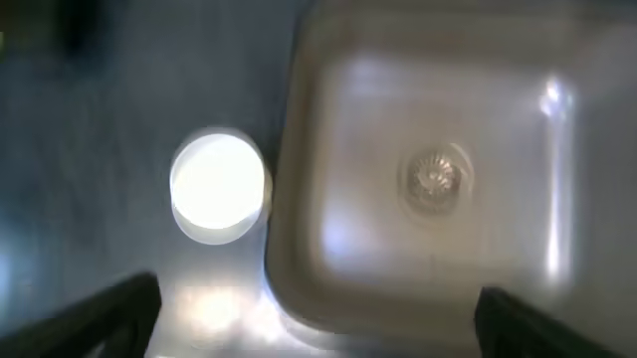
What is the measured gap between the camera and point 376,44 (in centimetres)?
38.9

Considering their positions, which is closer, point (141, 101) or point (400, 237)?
point (400, 237)

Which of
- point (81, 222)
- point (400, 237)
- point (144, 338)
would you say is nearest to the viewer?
point (144, 338)

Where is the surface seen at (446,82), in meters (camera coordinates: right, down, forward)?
(0.150, -0.117, 0.378)

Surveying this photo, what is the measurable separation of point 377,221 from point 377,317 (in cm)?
9.5

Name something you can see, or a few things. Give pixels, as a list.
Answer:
- white cup [220,187]

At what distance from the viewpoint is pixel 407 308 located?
1.061 ft

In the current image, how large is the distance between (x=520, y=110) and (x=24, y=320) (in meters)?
0.583

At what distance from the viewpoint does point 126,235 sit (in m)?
0.356

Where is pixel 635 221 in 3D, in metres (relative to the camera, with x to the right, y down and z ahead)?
(0.317, 0.039, 0.323)

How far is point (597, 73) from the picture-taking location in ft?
1.219

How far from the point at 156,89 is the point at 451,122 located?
0.346 metres

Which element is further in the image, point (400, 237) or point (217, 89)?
point (217, 89)

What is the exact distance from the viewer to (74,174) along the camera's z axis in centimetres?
37.6

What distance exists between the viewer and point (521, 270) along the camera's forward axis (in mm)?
323

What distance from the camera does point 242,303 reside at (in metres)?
0.333

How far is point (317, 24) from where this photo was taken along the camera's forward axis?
383 millimetres

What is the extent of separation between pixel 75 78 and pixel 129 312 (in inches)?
17.13
